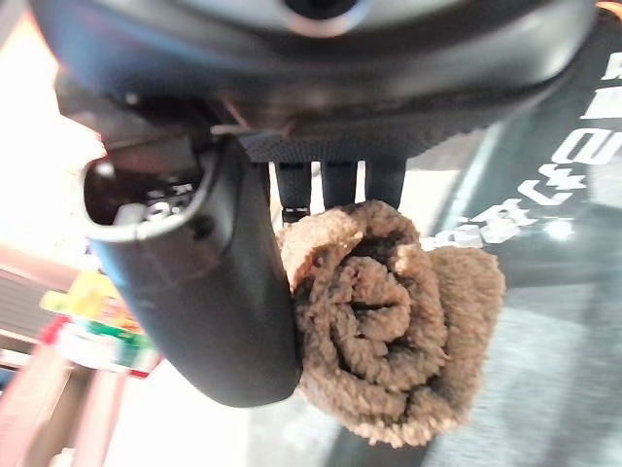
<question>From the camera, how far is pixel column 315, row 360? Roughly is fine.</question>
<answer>About 7 centimetres.</answer>
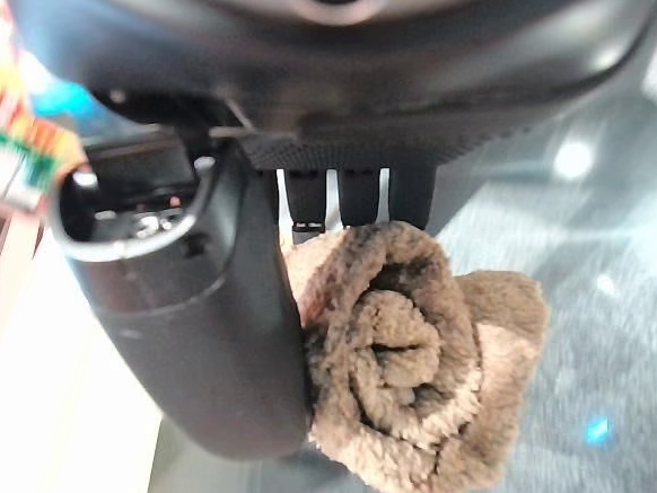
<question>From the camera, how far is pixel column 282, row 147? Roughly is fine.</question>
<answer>About 7 centimetres.</answer>
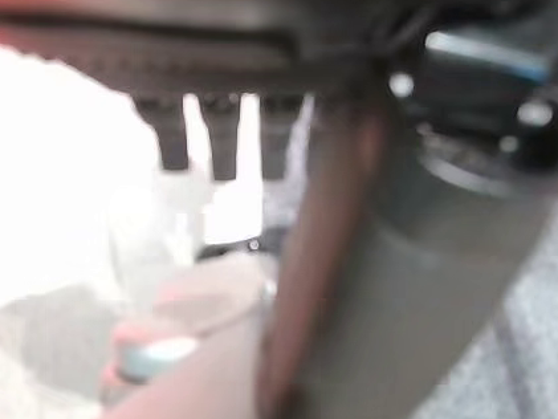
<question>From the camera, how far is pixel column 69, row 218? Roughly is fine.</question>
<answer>About 50 centimetres.</answer>
